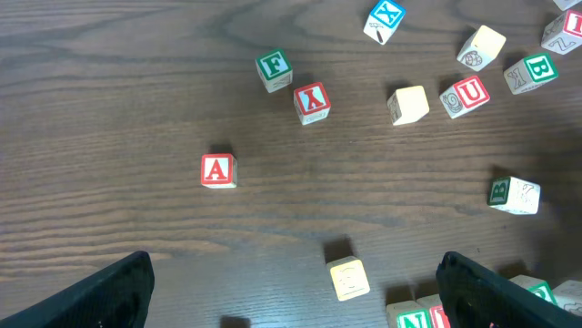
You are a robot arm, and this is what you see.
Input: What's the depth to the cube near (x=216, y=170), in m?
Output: 0.287 m
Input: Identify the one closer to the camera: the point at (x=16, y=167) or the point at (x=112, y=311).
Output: the point at (x=112, y=311)
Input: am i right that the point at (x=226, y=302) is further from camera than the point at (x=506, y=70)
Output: no
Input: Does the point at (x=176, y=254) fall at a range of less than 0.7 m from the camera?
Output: yes
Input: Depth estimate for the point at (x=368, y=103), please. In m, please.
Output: 0.334 m
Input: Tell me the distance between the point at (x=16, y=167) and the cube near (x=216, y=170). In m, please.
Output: 0.227 m
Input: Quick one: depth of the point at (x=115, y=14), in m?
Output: 0.351 m
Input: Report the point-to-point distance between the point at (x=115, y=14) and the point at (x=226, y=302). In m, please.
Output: 0.356 m
